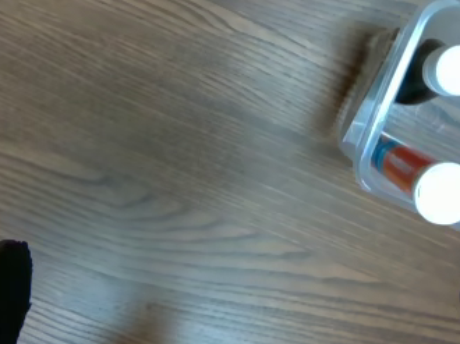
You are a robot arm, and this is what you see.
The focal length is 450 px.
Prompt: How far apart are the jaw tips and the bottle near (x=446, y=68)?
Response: That's about 21.0 cm.

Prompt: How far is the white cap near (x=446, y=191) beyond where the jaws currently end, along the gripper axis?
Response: About 12.6 cm.

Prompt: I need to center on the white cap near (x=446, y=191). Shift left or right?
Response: The answer is right.

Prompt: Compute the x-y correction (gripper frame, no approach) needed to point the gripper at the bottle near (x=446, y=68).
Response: Aligning the claw with the bottle near (x=446, y=68) in the tool frame takes 11.6 cm right and 2.3 cm down.

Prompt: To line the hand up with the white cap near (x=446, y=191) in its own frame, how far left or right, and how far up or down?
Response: Move the gripper 10.8 cm right and 7.4 cm down.

